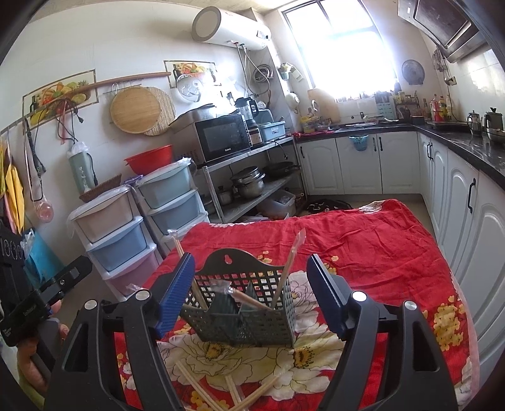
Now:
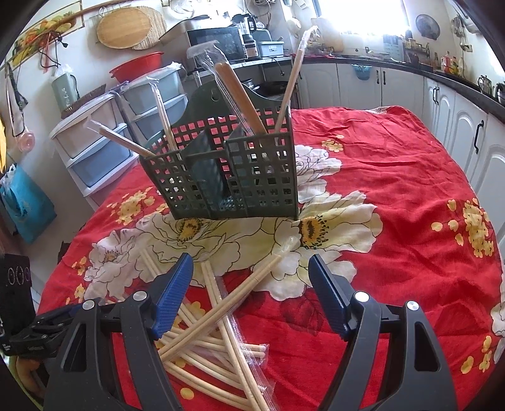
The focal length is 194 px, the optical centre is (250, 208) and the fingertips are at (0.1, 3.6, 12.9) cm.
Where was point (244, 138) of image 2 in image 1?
[252, 311]
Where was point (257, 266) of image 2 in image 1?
[264, 381]
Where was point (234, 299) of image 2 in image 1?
[248, 401]
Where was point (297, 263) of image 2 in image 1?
[290, 378]
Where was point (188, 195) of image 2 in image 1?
[212, 330]
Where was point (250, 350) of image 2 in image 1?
out of view
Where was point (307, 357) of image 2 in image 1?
out of view
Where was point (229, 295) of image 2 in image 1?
[245, 398]
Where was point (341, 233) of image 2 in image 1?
[323, 357]
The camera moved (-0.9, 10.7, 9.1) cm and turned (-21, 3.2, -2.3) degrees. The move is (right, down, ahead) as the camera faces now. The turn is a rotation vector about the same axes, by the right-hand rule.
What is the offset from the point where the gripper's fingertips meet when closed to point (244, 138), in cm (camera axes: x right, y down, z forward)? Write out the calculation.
Same point in image 1: (252, 311)
Lens distortion: too large to triangulate
Depth ≈ 16.6 cm
Right of the camera ≈ -0.6 cm
Down from the camera ≈ -6.2 cm
From the fingertips = (right, down, depth) - fingertips = (-0.6, -6.2, 16.6) - (0.1, 3.6, 12.9) = (-0.7, -9.8, 3.7) cm
Between the fingers? no
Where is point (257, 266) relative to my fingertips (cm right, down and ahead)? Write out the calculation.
Same point in image 1: (264, 381)
Lens distortion: too large to triangulate
Depth ≈ 18.3 cm
Right of the camera ≈ 0.7 cm
Down from the camera ≈ 5.7 cm
From the fingertips = (right, down, depth) - fingertips = (0.7, 5.7, 18.3) - (0.1, 3.6, 12.9) = (0.6, 2.1, 5.4) cm
Between the fingers? no
